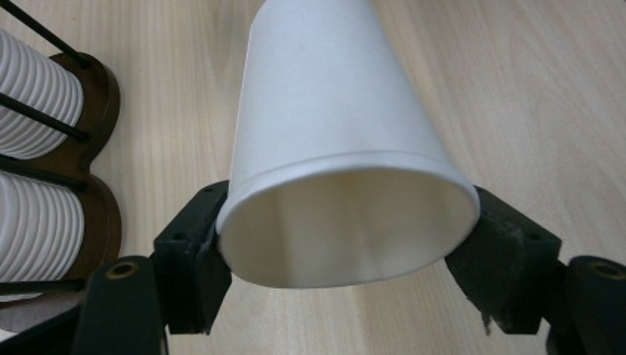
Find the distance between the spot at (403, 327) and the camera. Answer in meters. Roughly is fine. 0.16
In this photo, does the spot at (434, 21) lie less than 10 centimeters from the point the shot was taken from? No
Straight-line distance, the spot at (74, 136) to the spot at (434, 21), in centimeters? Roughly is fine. 26
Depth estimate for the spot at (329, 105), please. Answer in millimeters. 61
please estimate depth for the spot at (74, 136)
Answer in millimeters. 220
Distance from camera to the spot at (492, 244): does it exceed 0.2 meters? No
